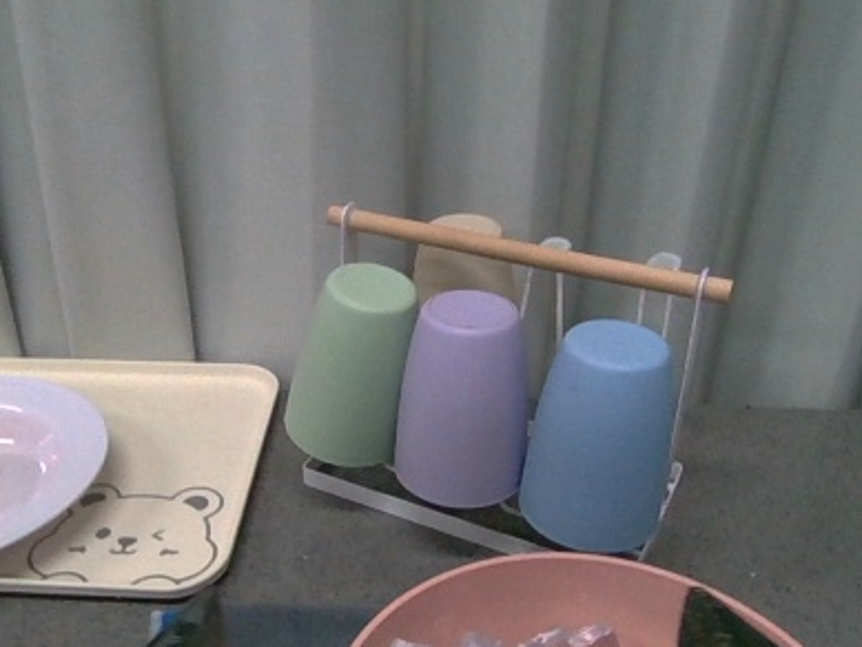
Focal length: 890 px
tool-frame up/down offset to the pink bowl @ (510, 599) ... Down by 0.201 m.
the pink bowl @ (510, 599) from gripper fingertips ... 0.306 m.
